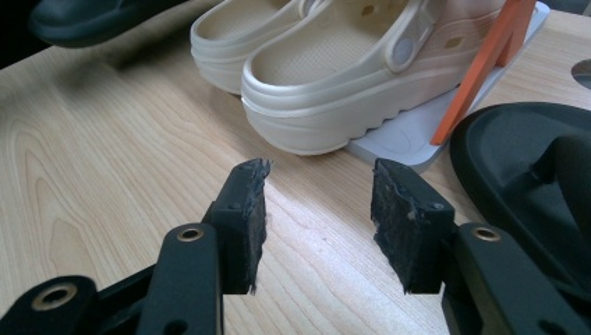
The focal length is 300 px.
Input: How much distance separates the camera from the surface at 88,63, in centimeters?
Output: 37.9
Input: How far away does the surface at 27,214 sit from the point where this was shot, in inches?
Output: 9.5
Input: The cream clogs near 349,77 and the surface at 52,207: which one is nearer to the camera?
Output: cream clogs near 349,77
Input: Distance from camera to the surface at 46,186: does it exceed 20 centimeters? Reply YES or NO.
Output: YES.
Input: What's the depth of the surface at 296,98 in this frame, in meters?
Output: 0.180
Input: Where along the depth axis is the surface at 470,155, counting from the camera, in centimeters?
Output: 18.8
